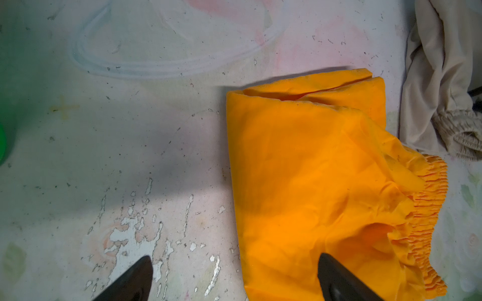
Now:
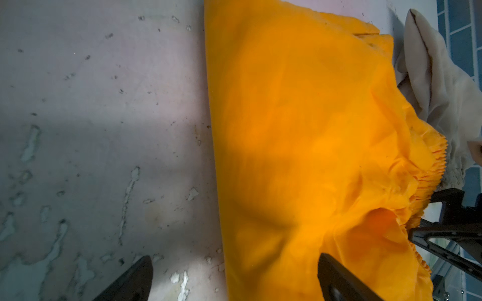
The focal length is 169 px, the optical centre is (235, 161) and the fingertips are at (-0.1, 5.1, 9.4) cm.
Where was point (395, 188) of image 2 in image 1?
[383, 207]
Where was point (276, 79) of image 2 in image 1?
[264, 144]
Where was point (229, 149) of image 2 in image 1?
[238, 185]
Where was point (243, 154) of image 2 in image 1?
[246, 188]
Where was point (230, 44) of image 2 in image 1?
[238, 126]
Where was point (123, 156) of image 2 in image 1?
[185, 189]
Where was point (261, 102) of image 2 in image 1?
[256, 158]
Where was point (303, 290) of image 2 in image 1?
[291, 275]
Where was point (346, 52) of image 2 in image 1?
[314, 119]
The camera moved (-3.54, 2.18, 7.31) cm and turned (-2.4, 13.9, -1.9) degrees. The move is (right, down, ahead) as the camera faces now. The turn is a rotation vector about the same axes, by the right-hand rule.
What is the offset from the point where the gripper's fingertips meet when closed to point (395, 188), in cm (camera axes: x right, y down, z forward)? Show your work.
Same point in image 1: (383, 207)
Lens distortion: small
Without the rotation = (383, 207) rotated by (2.4, -13.9, 1.9) degrees = (320, 197)
Disparity in x = 320 − 395 = -75 px
Pixels from centre = 320 − 235 = 85 px
Depth = (focal length × move right − pixels from centre × move ahead) / disparity = (169 × (-3.54) − 85 × 7.31) / (-75) = (-598.26 − 621.35) / (-75) = -1219.61 / (-75) = 16.3 cm
Right of the camera ≈ 15.4 cm
Down from the camera ≈ 2.4 cm
Offset = (right, down, depth) − fingertips = (15.4, 2.4, 16.3) − (-0.1, 5.1, 9.4) = (15.5, -2.7, 6.9) cm
Between the fingers? no
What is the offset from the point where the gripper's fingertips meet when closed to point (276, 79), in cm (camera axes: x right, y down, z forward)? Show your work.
Same point in image 1: (264, 144)
Lens distortion: small
Without the rotation = (264, 144) rotated by (2.4, -13.9, 1.9) degrees = (223, 137)
Disparity in y = 137 − 79 = 58 px
Pixels from centre = 137 − 161 = -24 px
Depth = (focal length × move down − pixels from centre × move ahead) / disparity = (169 × 2.18 − (-24) × 7.31) / 58 = (368.42 − (-175.44)) / 58 = 543.86 / 58 = 9.4 cm
Right of the camera ≈ 2.3 cm
Down from the camera ≈ -4.3 cm
Offset = (right, down, depth) − fingertips = (2.3, -4.3, 9.4) − (-0.1, 5.1, 9.4) = (2.4, -9.4, 0.0) cm
Between the fingers? no
